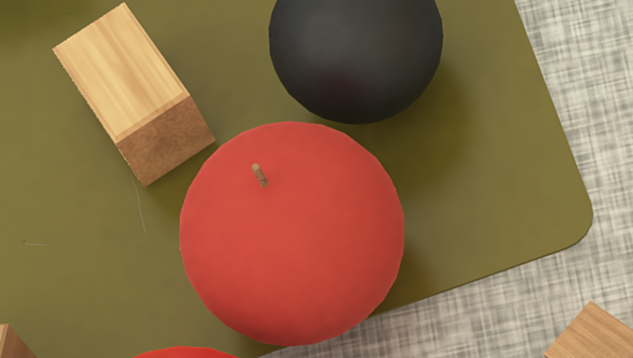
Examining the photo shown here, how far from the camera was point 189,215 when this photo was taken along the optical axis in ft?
2.17

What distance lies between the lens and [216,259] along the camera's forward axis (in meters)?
0.65

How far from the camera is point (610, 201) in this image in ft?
2.27

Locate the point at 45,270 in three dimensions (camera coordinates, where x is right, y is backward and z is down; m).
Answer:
(-0.091, -0.730, 0.031)

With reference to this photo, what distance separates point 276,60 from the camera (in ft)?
2.30

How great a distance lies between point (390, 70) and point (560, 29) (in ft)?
0.24

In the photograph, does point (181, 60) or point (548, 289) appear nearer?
point (548, 289)

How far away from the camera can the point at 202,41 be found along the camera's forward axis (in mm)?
760

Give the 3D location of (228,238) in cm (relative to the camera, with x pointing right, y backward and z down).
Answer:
(-2.6, -64.7, 1.8)

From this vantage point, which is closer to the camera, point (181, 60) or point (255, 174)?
point (255, 174)

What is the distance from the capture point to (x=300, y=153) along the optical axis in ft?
2.14

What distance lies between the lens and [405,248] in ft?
2.30

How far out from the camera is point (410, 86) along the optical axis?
0.69 meters

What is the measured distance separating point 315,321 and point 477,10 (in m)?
0.14

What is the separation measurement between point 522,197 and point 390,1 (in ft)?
0.25

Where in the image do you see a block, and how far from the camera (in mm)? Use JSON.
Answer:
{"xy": [134, 94], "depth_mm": 715}

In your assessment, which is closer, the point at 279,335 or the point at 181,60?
the point at 279,335
